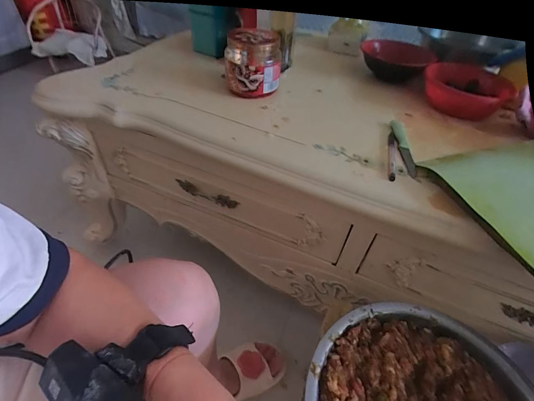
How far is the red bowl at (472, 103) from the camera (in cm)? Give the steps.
Endpoints: (424, 71), (516, 92)
Actual size ≈ 19.8 cm
Size in the image = √((516 − 424)² + (92 − 71)²) = 94 px
Focal length ≈ 300 px
Depth = focal length × actual size / size in the image = 300 × 19.8 / 94 = 63.2 cm
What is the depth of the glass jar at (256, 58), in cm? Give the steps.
Endpoints: (253, 28), (253, 98)
Actual size ≈ 13.4 cm
Size in the image = 98 − 28 = 70 px
Depth = focal length × actual size / size in the image = 300 × 13.4 / 70 = 57.4 cm
